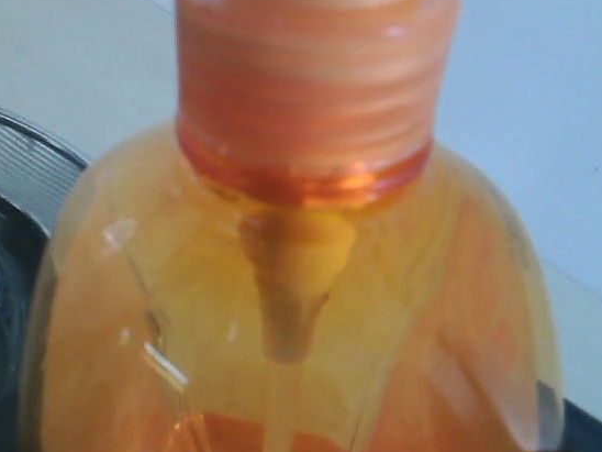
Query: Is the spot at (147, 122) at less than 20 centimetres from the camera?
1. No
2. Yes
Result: 1
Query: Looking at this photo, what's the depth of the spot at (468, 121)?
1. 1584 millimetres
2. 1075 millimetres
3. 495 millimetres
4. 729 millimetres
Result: 3
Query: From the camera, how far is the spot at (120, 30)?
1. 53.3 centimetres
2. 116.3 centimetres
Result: 1
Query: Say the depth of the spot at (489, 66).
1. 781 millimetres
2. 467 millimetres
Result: 2
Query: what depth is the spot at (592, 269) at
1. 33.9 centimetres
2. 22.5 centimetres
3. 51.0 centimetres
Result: 3
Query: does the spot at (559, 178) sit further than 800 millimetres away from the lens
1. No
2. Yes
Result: 1
